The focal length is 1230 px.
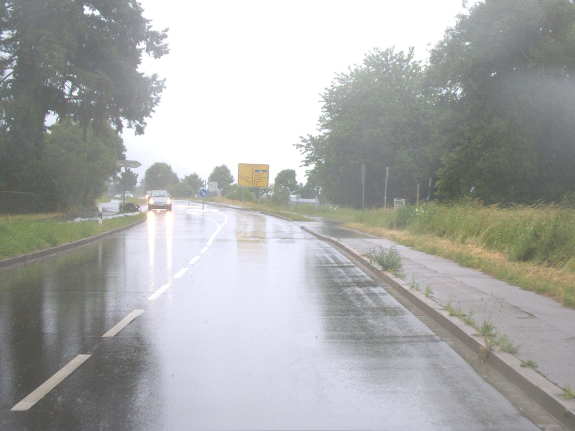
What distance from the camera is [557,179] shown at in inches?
2898

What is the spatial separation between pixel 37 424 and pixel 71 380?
1.89 metres

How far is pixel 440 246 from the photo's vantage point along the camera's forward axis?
101 feet

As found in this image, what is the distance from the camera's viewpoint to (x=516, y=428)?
8130 millimetres

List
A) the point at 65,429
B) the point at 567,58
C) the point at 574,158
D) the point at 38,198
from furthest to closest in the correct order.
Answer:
the point at 574,158
the point at 567,58
the point at 38,198
the point at 65,429

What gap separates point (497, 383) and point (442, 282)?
346 inches

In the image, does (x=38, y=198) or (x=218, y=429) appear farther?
(x=38, y=198)

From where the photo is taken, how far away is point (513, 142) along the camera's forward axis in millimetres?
66864

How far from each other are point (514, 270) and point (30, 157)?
41082 millimetres

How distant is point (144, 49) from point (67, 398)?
51999mm

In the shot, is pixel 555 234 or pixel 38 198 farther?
pixel 38 198

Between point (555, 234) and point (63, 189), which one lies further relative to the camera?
point (63, 189)

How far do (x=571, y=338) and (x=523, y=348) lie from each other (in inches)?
48.8

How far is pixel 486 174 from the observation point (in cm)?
6877

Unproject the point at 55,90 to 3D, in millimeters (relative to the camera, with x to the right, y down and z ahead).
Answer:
(-11019, -5906, 58631)

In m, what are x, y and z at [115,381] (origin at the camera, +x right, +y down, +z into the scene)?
(-1.38, 1.33, 9.91)

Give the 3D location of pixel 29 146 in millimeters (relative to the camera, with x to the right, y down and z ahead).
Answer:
(-12239, -3281, 58586)

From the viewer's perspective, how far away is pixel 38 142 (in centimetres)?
5848

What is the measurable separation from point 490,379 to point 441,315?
13.6 ft

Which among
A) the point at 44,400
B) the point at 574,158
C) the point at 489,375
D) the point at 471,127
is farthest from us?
the point at 574,158

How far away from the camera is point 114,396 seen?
923cm

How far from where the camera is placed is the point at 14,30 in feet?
206

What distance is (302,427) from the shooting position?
26.6 feet
